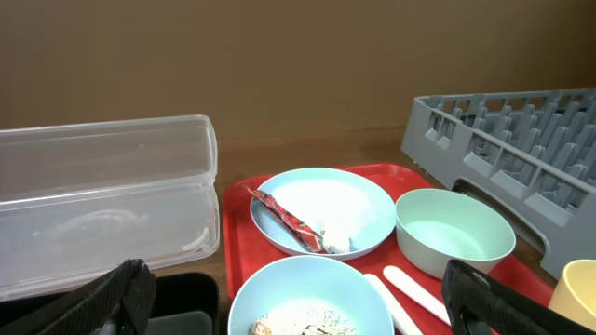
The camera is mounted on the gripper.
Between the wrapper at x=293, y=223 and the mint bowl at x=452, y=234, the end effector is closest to the wrapper.
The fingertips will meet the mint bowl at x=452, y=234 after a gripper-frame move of 7.4 inches to the right, 6.3 inches down and 8.8 inches forward.
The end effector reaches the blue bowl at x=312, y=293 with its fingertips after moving 0.5 inches to the right, 5.6 inches down and 4.6 inches forward.
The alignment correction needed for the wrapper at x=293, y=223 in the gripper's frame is 0.2 inches to the left and 5.9 inches down.
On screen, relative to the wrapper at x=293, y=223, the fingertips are lower.
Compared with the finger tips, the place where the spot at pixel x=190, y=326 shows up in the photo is lower.
